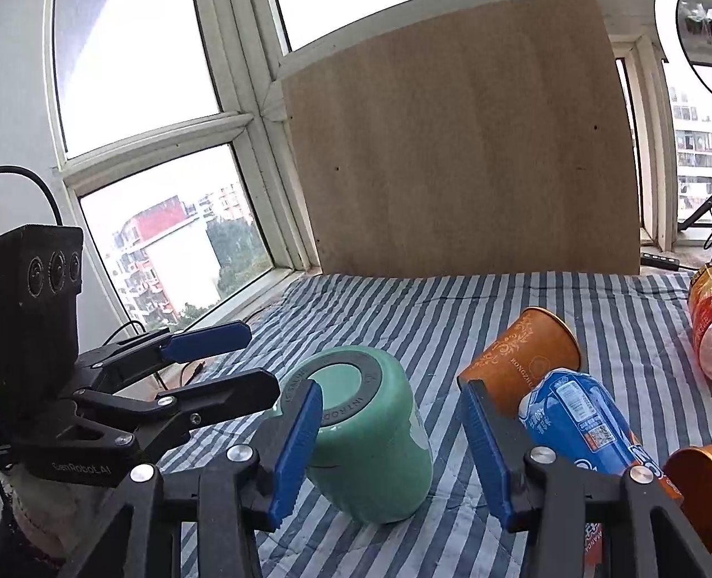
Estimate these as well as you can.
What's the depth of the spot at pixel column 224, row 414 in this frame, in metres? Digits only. 0.13
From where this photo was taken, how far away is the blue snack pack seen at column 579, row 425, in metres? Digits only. 0.15
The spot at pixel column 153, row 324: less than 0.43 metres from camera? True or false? false
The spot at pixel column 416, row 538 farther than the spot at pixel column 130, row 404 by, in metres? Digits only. 0.07
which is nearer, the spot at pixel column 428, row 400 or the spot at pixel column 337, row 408 spot at pixel column 337, row 408
